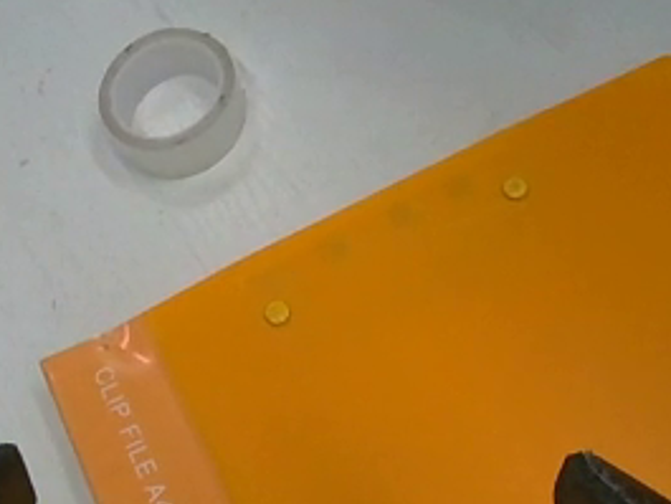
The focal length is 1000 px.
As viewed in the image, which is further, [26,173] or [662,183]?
[26,173]

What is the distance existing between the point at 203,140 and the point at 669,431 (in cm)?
18.0

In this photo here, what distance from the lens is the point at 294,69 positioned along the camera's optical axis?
1.226ft

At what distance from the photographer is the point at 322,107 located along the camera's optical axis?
364mm

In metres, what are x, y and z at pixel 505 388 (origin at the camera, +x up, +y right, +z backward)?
(-0.041, 0.051, -0.295)

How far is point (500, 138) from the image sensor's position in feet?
1.105

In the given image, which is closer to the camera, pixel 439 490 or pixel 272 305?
pixel 439 490

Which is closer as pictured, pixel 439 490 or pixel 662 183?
pixel 439 490

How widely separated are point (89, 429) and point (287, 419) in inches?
2.43

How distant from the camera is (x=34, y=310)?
1.123 feet

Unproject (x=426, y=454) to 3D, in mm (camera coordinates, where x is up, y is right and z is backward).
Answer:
(-60, 27, -288)

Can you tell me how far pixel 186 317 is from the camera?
317mm

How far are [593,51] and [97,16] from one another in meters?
0.190

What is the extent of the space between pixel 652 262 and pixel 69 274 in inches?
7.67

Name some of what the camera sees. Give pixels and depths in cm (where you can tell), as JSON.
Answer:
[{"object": "orange clip file", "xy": [662, 403], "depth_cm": 28.9}, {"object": "clear tape roll", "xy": [173, 102]}]

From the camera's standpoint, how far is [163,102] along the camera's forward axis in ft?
1.234

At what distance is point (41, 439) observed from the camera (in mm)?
319

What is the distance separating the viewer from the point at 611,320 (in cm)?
30.3
